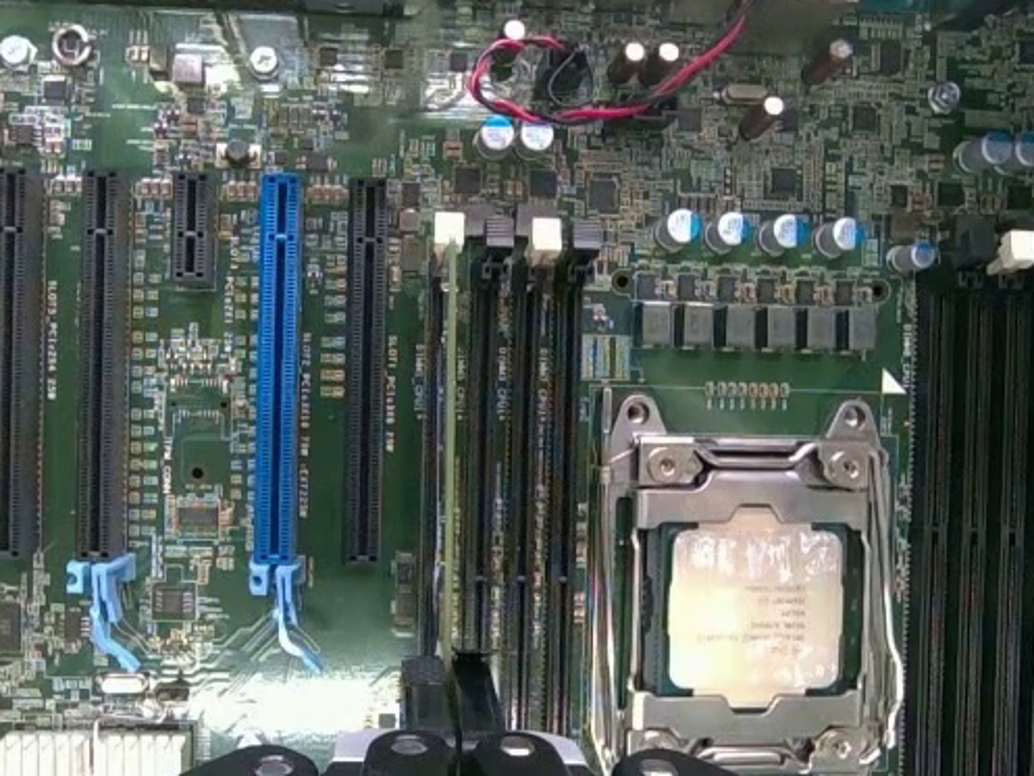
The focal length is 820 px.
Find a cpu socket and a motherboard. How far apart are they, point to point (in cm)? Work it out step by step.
Cpu socket: at (760, 579), depth: about 20.0 cm
Motherboard: at (194, 467), depth: about 19.8 cm
Gap in the image plane: about 14.0 cm
Depth gap = 20.0 - 19.8 = 0.2 cm
Straight-line distance = sqrt(gap in the image plane^2 + depth gap^2) = sqrt(14.0^2 + 0.2^2) = 14.0 cm
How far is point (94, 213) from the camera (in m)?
0.188
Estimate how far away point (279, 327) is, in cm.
19.2
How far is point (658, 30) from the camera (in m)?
0.202
